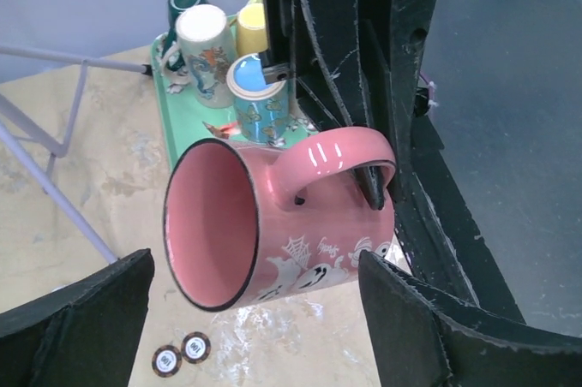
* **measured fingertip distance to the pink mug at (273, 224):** 17 millimeters
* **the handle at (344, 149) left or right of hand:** Right
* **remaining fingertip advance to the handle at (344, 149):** 29 millimeters
